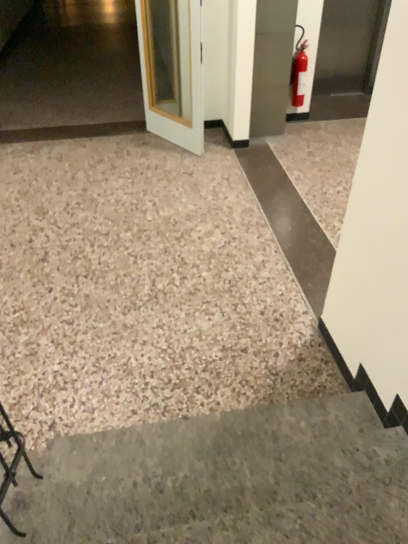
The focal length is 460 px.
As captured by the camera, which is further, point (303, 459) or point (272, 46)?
point (272, 46)

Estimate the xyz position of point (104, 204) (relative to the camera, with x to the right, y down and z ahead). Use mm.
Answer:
(-883, -555, 4070)

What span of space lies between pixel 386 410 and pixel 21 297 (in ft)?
7.81

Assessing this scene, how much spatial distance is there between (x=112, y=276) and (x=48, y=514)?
70.7 inches

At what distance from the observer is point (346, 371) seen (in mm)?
2547

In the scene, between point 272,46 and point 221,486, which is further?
point 272,46

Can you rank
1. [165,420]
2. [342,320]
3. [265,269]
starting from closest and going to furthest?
[165,420] < [342,320] < [265,269]

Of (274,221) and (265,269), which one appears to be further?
(274,221)

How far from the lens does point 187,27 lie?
441 cm

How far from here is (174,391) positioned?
8.32 feet

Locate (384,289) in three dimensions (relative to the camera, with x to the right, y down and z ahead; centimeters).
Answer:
(82, 10, 205)

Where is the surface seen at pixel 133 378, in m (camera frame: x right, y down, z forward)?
(-0.40, 0.64, 2.61)

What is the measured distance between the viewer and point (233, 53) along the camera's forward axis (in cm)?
435

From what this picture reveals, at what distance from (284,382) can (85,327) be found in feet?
4.24

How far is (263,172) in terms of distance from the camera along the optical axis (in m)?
4.49

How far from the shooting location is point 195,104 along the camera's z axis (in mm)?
4766

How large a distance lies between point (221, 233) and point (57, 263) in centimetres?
129

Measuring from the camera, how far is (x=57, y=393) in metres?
2.53

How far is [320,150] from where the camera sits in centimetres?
494

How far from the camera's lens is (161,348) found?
2.78m

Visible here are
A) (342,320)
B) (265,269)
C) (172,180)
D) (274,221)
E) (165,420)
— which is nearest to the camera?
(165,420)

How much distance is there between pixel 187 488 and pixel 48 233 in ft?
8.37

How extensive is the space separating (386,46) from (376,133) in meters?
0.34
